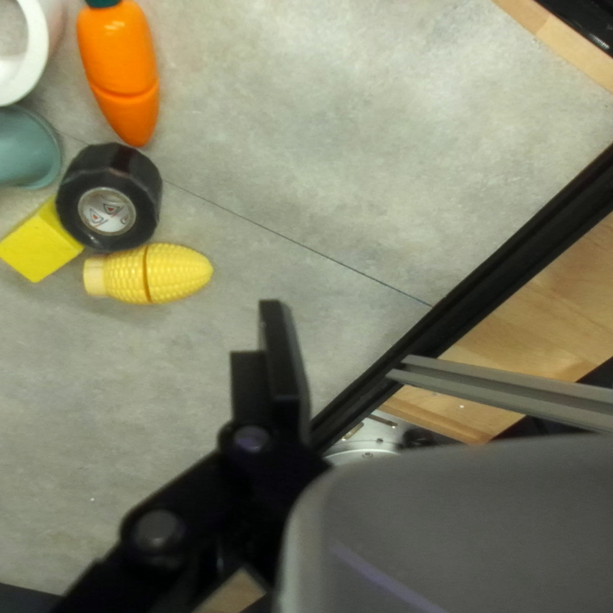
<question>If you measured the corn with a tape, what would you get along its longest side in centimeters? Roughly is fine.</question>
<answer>About 8 cm.</answer>
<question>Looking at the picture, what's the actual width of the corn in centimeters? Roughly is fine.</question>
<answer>About 4 cm.</answer>
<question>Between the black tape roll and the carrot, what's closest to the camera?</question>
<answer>The carrot.</answer>
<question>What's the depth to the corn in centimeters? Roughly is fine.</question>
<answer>About 36 cm.</answer>
